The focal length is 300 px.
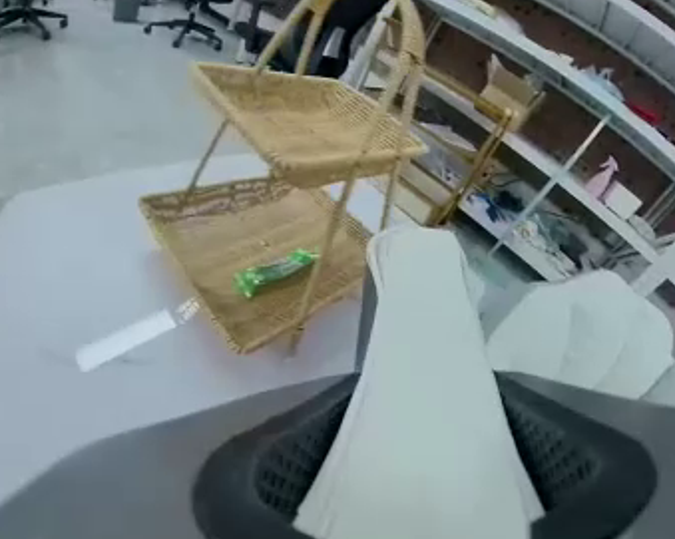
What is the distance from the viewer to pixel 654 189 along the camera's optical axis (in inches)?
44.79

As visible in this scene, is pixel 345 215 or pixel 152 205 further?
pixel 345 215

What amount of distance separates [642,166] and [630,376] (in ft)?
5.08

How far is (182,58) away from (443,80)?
74.38 inches

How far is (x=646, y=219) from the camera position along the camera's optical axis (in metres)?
1.19

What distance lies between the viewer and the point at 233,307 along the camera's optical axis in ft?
1.09

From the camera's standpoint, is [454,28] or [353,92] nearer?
[353,92]

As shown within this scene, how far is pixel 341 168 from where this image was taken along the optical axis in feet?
0.72

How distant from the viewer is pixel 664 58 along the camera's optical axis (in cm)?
67.5

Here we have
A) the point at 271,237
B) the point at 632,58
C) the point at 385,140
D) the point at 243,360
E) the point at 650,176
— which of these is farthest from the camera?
the point at 650,176

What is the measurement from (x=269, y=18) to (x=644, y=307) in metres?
3.00

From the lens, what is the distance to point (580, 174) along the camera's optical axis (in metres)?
1.44

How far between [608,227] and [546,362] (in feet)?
5.37

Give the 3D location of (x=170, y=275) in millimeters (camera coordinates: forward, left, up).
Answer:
(350, 196, -11)

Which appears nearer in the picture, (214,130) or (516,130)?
(516,130)

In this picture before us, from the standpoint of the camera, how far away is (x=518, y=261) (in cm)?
156.1

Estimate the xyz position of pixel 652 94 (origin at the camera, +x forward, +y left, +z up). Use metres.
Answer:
(0.933, -1.787, 0.990)

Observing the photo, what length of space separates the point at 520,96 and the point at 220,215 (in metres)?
1.35

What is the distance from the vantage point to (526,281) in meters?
1.46

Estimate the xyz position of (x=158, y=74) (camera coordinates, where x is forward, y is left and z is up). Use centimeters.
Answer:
(155.3, 116.3, 111.9)

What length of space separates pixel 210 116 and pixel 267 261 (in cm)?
143.9

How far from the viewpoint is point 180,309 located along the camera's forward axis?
331 millimetres

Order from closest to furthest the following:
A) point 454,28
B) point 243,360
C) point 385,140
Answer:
point 385,140 → point 243,360 → point 454,28
